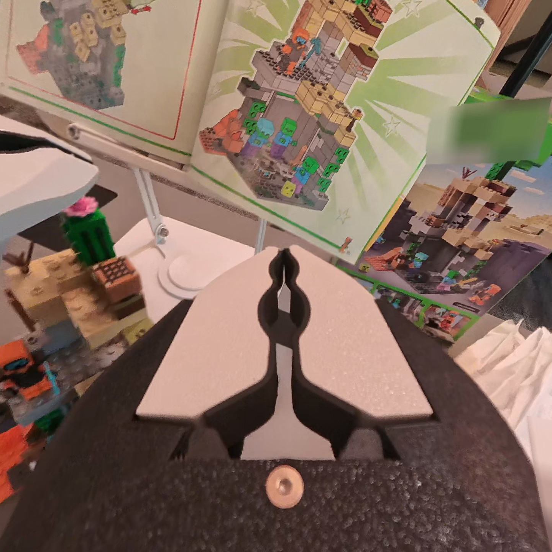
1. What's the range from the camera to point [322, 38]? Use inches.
7.5 in
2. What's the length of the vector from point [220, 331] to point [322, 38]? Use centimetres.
20.1 cm
